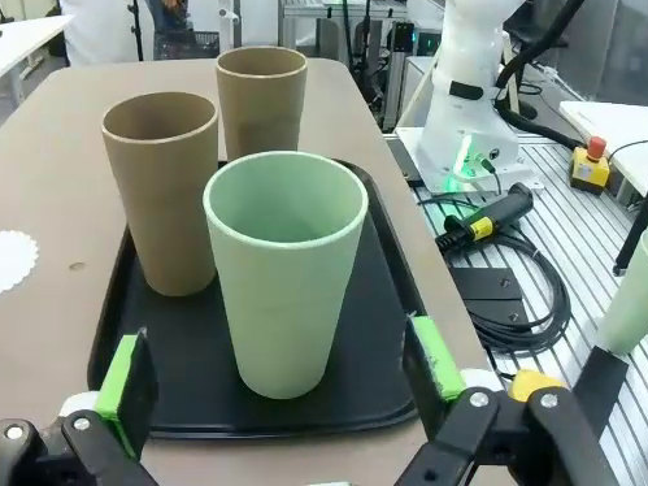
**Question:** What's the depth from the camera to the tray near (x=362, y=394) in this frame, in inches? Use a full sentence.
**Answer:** The range from the camera to the tray near (x=362, y=394) is 12.4 inches.

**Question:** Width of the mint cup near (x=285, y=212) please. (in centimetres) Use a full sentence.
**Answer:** The span of the mint cup near (x=285, y=212) from edge to edge is 7.4 centimetres.

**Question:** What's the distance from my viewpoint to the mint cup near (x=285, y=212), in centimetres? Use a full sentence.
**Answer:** Looking through the camera, the mint cup near (x=285, y=212) is about 30.0 centimetres away.

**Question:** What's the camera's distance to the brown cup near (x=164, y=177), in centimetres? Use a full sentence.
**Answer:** The distance between the lens and the brown cup near (x=164, y=177) is 31.2 centimetres.

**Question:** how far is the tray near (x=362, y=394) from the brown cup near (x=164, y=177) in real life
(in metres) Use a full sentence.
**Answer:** The segment joining the brown cup near (x=164, y=177) and the tray near (x=362, y=394) has a length of 0.209 metres.

